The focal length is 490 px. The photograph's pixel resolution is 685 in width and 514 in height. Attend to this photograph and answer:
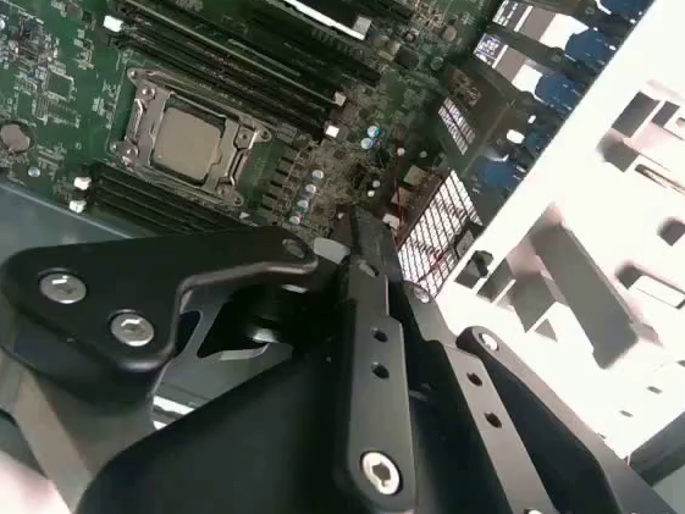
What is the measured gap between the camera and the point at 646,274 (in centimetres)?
40.2

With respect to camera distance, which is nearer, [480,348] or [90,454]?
[90,454]

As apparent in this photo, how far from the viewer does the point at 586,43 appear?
0.198m

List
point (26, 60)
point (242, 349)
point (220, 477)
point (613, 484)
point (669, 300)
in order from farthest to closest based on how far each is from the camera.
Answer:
point (669, 300) > point (26, 60) > point (242, 349) > point (613, 484) > point (220, 477)

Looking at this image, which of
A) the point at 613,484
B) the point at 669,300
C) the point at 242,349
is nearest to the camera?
the point at 613,484

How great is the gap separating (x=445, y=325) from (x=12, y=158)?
1.190 ft

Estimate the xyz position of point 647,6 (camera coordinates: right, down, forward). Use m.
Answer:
(0.101, -0.083, 0.162)

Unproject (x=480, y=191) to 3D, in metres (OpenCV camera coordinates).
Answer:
(0.066, -0.032, 0.234)

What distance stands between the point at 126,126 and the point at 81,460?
0.320 metres

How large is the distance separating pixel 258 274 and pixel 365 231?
56mm

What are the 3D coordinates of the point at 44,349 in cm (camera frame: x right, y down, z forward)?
(-4.3, 1.3, 6.8)

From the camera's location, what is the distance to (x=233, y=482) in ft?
0.201

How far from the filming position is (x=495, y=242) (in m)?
0.209

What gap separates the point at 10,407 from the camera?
76 mm

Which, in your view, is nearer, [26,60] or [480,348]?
[480,348]

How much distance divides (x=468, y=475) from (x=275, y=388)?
3.4cm

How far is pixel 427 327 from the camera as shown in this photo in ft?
0.381

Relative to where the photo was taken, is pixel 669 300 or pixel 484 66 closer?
pixel 484 66

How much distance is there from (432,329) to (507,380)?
0.020 meters

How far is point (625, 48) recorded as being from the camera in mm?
167

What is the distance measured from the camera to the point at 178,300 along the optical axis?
83 millimetres

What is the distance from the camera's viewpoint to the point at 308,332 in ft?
0.383
